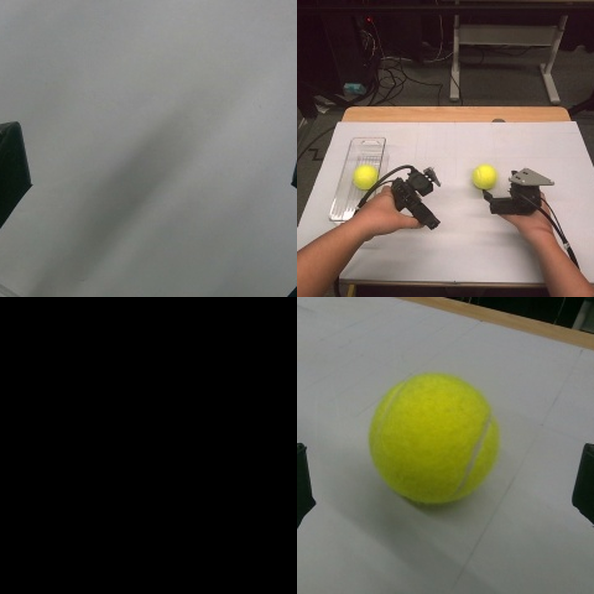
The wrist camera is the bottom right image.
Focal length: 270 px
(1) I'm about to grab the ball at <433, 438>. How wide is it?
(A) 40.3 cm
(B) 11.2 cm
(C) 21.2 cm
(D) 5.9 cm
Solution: (D) 5.9 cm
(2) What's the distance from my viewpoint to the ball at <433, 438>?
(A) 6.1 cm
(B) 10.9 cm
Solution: (B) 10.9 cm
